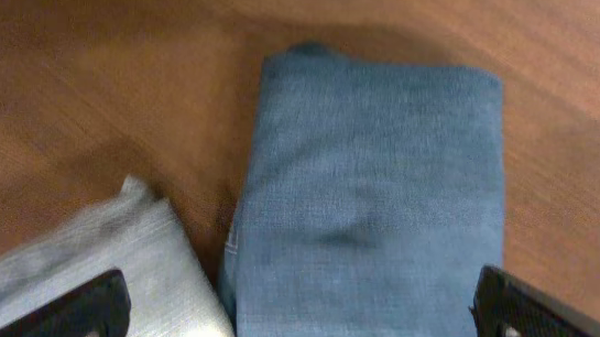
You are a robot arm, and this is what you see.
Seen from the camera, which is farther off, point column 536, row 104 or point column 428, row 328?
point column 536, row 104
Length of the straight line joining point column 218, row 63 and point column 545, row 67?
~30.8 cm
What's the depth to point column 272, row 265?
~20.8 cm
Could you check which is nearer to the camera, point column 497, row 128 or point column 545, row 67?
point column 497, row 128
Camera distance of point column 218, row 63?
~29.2 cm
